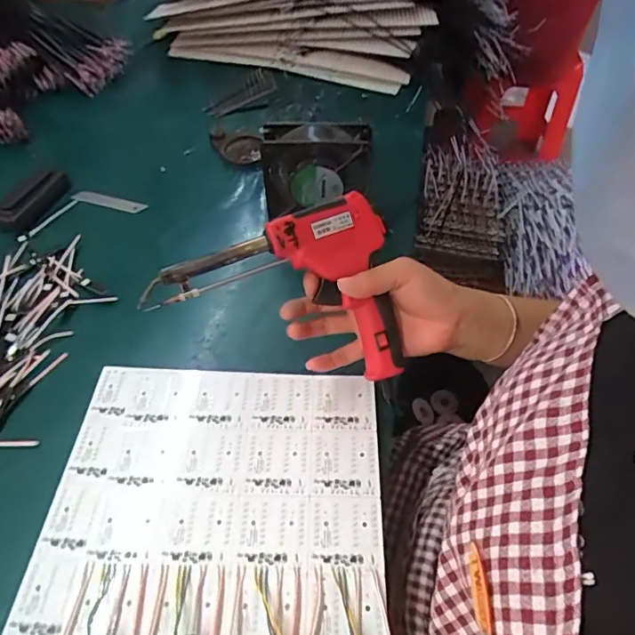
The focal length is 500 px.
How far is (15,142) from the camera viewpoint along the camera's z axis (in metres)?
0.710

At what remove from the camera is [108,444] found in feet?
1.426

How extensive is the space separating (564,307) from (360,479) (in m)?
0.211

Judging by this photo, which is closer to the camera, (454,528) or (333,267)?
(454,528)

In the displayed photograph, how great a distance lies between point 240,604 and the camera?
0.357m

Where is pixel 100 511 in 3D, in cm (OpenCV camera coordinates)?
(-17.3, 15.5, 39.7)

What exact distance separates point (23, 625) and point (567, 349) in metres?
0.408

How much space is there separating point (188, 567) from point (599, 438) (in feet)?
0.979

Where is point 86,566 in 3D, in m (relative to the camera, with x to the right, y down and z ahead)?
(-0.173, 0.187, 0.372)

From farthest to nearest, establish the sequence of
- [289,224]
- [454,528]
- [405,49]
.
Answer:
[405,49], [289,224], [454,528]

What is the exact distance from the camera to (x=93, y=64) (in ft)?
2.580

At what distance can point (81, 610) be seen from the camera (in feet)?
1.159

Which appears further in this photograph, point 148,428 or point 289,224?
point 148,428

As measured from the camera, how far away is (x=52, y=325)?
0.515 metres

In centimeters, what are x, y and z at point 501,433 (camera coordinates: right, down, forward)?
(10.3, 6.5, 27.9)

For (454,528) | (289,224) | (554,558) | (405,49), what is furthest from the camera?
(405,49)

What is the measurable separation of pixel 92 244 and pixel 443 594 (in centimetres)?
51.3

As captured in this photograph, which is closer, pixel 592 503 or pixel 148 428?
pixel 592 503

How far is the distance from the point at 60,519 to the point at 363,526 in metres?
0.241

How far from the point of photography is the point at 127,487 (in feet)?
1.341

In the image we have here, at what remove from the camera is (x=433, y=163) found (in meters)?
1.090

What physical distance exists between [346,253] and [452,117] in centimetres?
85.4

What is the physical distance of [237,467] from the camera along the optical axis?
418 millimetres
